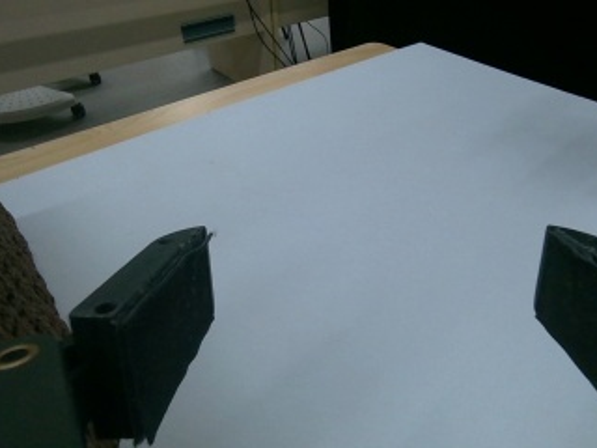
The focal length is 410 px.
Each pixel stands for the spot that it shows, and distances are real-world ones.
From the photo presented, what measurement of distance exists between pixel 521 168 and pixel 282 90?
305 mm

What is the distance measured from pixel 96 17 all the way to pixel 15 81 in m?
0.293

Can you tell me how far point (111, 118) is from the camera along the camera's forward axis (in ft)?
5.652

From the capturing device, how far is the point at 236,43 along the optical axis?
1.822 m

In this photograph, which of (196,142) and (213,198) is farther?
(196,142)

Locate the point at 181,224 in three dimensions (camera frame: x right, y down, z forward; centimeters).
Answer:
(-9.5, 0.1, 34.2)

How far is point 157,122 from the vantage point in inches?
20.21

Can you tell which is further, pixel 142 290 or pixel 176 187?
pixel 176 187

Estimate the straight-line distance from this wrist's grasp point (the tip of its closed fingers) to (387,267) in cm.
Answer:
19.2

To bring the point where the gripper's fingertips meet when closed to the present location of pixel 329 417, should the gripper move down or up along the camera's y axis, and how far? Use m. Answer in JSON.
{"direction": "down", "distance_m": 0.097}

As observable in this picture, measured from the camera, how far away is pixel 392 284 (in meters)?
0.285

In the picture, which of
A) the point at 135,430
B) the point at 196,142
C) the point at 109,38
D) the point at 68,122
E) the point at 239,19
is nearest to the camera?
the point at 135,430

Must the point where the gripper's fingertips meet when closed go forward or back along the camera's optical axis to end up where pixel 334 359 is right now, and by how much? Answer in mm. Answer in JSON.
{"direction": "forward", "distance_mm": 132}

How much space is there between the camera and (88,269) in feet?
1.014

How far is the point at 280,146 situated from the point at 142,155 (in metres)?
0.139

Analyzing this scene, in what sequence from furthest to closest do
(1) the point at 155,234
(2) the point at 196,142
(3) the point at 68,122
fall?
(3) the point at 68,122 > (2) the point at 196,142 > (1) the point at 155,234

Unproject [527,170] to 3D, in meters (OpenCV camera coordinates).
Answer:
(0.225, -0.052, 0.380)

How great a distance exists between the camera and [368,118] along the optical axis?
0.467 m

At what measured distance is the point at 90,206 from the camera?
1.196 feet

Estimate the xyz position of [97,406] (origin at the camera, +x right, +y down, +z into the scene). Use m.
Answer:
(-0.032, 0.030, 0.069)

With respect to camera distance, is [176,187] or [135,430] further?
[176,187]

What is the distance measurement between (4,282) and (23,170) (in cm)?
30.9

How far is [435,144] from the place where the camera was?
16.60 inches

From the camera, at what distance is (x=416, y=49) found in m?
0.632

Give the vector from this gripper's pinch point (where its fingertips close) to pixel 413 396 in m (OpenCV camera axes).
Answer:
(0.046, 0.090, 0.112)

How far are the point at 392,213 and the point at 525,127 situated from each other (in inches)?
8.97

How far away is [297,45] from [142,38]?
0.698 meters
